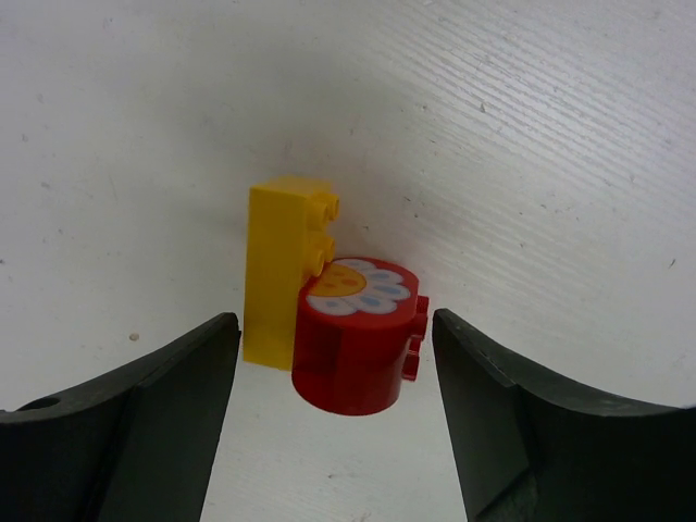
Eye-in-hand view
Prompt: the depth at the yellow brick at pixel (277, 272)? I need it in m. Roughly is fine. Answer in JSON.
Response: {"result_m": 0.14}

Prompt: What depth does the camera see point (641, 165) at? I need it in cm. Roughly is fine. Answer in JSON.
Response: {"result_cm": 16}

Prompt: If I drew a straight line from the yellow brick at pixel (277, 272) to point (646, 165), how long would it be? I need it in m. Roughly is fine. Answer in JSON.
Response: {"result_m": 0.14}

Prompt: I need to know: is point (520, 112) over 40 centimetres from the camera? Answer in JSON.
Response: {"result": false}

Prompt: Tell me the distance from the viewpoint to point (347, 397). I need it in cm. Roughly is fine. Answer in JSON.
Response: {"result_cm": 13}

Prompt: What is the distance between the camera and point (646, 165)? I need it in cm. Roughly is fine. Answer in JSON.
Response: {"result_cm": 16}

